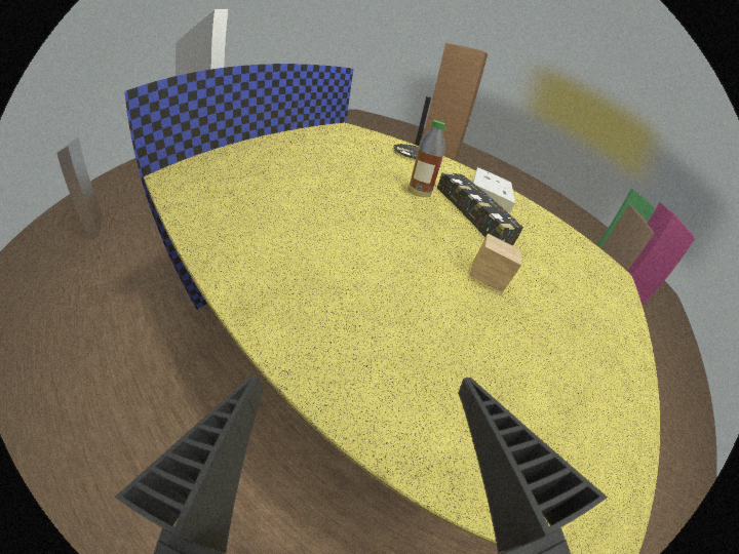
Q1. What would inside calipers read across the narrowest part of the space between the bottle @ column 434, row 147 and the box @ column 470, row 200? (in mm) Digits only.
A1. 35

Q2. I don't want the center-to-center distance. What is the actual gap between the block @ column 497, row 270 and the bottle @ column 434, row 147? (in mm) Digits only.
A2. 219

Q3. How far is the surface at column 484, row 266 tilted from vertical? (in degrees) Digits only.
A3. 0

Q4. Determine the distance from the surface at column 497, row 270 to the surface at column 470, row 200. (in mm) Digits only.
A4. 217

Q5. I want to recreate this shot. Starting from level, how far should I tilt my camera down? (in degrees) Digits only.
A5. 45

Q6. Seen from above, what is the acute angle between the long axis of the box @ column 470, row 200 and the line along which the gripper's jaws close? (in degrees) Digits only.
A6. 73

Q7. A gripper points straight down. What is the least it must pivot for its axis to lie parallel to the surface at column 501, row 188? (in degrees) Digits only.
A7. 89

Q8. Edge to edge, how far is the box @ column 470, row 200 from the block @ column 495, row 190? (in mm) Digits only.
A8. 31

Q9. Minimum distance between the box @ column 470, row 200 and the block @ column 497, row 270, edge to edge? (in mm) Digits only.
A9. 81

